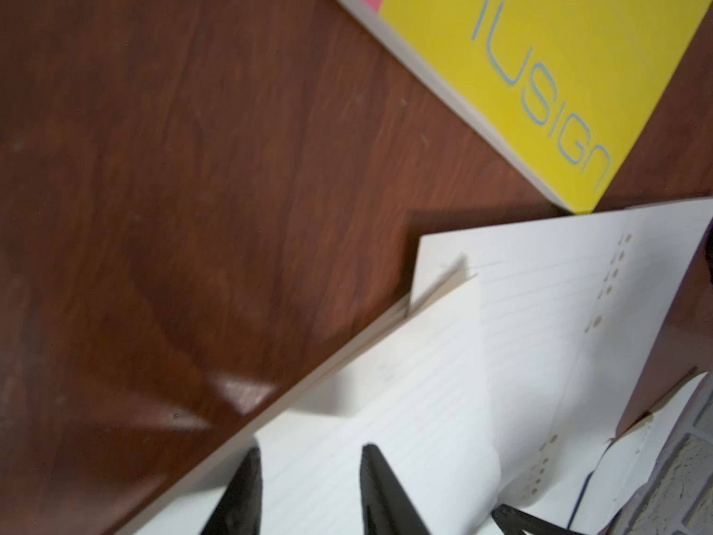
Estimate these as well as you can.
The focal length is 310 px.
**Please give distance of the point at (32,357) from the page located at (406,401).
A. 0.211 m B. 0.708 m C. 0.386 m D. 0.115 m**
D. 0.115 m

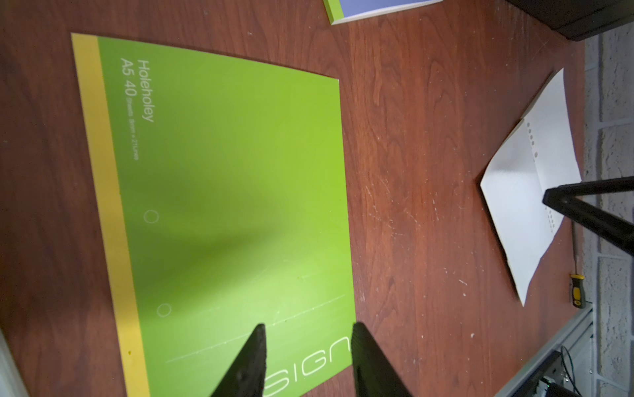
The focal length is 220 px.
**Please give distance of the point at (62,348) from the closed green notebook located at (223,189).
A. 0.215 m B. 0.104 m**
B. 0.104 m

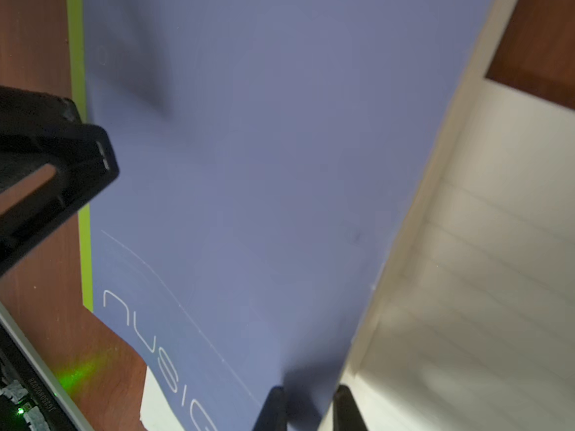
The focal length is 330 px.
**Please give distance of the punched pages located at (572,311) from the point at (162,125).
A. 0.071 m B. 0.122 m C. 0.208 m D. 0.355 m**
B. 0.122 m

